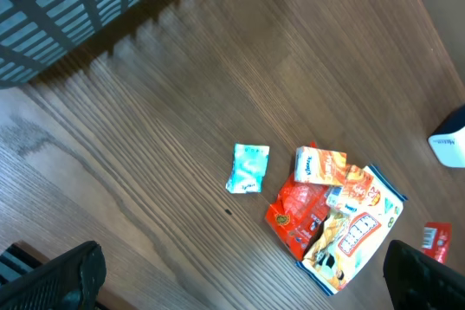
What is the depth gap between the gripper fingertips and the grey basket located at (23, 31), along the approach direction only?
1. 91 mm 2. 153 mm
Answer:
2. 153 mm
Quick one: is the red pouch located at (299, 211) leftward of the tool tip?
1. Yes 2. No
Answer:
2. No
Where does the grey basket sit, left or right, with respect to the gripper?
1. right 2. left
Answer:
2. left
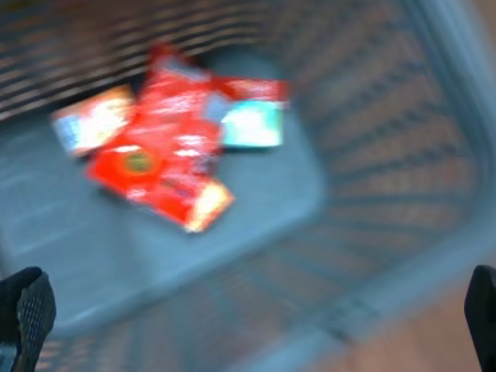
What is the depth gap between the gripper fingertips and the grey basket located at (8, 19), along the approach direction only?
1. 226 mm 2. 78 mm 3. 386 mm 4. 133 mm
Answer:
1. 226 mm
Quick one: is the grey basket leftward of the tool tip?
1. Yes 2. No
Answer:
1. Yes
